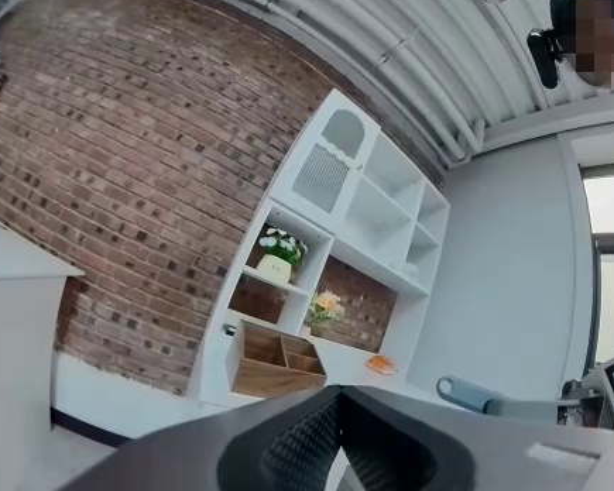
which of the spot at (449,291) and the spot at (349,359) does the camera see from farther away
Answer: That would be the spot at (449,291).
How much distance separates the camera from the spot at (452,313)? A rough figure will do.
Answer: That's 114 cm.
The spot at (219,168) is how far from the camera? A rough figure will do.
Answer: I'd say 101 cm.
Depth-wise, the spot at (211,288) or the spot at (349,271): which comes first?
Answer: It's the spot at (211,288).
